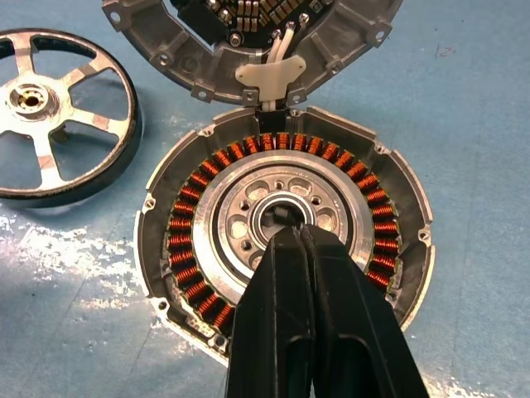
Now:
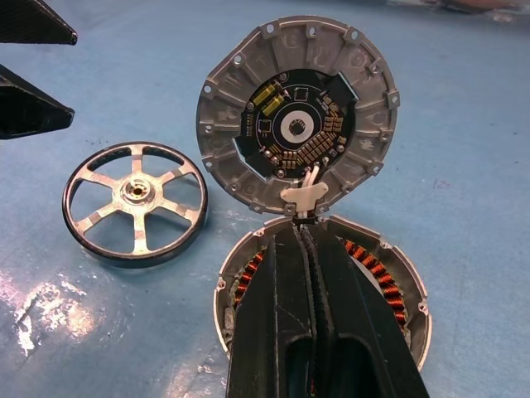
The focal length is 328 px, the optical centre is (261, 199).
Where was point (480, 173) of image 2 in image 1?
[495, 32]
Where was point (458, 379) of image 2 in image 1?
[472, 292]
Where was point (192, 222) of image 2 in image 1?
[120, 137]
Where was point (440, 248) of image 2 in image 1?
[446, 134]
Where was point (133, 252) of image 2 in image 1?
[42, 186]
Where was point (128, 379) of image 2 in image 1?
[66, 344]
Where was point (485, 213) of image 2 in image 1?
[502, 83]
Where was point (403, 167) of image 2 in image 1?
[395, 34]
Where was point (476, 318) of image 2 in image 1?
[493, 217]
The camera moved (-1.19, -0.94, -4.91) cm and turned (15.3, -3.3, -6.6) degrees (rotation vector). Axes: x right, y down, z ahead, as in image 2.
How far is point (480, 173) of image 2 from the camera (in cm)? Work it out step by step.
Same point in image 1: (495, 32)
Lens distortion: small
Without the rotation = (495, 32) rotated by (-15.3, 3.3, 6.6) degrees = (516, 153)
Parallax in x = 516 − 480 = 36 px
Pixels from centre = 516 − 261 = 255 px
Depth = (focal length × move right − pixels from centre × move ahead) / parallax = (328 × (-1.19) − 255 × (-4.91)) / 36 = (-390.32 − (-1252.05)) / 36 = 861.73 / 36 = 23.9 cm
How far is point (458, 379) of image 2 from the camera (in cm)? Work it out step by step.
Same point in image 1: (472, 292)
Lens distortion: small
Without the rotation = (472, 292) rotated by (-15.3, 3.3, 6.6) degrees = (512, 435)
Parallax in y = 435 − 379 = 56 px
Pixels from centre = 435 − 199 = 236 px
Depth = (focal length × move down − pixels from centre × move ahead) / parallax = (328 × (-0.94) − 236 × (-4.91)) / 56 = (-308.32 − (-1158.76)) / 56 = 850.44 / 56 = 15.2 cm
